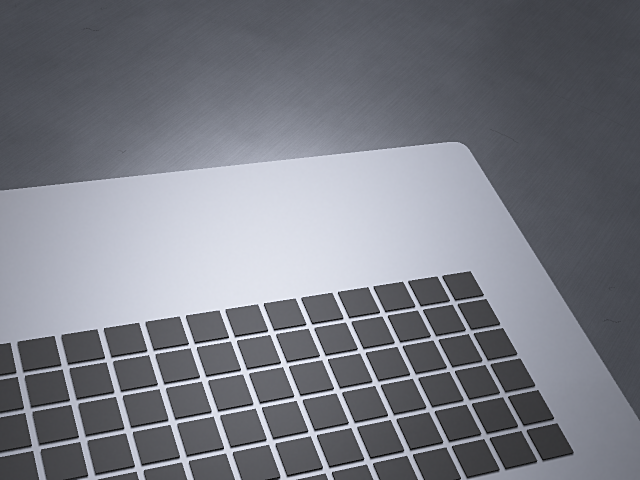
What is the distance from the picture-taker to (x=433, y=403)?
505 mm

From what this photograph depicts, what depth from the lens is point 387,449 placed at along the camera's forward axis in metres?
0.483

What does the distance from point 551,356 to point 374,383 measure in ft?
0.303

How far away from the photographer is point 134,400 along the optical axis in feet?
1.568

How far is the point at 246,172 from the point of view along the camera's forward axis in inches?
23.31

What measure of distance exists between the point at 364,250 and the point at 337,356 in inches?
2.83

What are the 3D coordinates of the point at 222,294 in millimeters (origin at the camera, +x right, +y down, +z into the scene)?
(-46, 26, 530)

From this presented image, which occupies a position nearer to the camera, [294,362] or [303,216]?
[294,362]

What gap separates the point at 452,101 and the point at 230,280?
8.72 inches

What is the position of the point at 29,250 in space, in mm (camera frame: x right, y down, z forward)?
(-137, 5, 528)

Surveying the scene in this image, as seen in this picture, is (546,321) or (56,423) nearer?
(56,423)

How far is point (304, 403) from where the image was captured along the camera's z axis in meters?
0.492

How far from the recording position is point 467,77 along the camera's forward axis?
708 mm

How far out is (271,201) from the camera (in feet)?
1.903

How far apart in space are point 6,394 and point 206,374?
85mm

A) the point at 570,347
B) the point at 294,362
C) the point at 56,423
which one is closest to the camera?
the point at 56,423

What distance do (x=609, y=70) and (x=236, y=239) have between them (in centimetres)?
31.8

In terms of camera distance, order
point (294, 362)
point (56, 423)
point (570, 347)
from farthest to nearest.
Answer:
point (570, 347), point (294, 362), point (56, 423)

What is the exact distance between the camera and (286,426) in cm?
48.2

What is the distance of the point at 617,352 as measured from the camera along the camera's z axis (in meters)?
0.564

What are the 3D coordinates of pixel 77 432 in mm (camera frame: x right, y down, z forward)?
(-100, 80, 462)

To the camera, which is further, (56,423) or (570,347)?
(570,347)

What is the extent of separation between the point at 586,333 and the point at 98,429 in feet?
0.829
